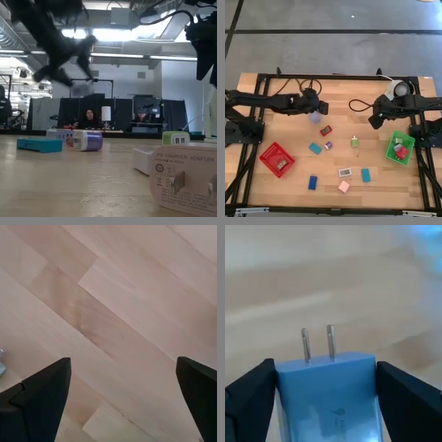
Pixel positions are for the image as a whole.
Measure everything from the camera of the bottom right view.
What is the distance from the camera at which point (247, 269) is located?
10.08 inches

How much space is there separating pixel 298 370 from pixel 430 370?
31.1 cm

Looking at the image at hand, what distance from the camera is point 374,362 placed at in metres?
0.10

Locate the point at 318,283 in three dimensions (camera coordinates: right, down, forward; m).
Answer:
(-0.020, -0.065, 0.304)

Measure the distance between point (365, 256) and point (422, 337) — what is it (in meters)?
0.15

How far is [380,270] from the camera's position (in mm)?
377

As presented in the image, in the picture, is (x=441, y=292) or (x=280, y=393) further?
(x=441, y=292)

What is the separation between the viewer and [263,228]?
0.933 ft

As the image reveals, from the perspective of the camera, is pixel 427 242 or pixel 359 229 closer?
pixel 359 229

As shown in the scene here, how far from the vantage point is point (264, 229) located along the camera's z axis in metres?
0.29

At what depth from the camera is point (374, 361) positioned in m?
0.10

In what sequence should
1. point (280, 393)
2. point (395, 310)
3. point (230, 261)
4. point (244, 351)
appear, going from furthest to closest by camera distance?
point (395, 310)
point (230, 261)
point (244, 351)
point (280, 393)

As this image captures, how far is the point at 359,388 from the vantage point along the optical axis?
0.10 metres

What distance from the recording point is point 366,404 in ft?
0.34

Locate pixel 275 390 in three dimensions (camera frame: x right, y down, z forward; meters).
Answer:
(-0.025, 0.024, 0.098)

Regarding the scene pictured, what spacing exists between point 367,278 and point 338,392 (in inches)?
11.08

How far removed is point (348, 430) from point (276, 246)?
0.25 m

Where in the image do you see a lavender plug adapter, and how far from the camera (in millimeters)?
(326, 396), 98 millimeters
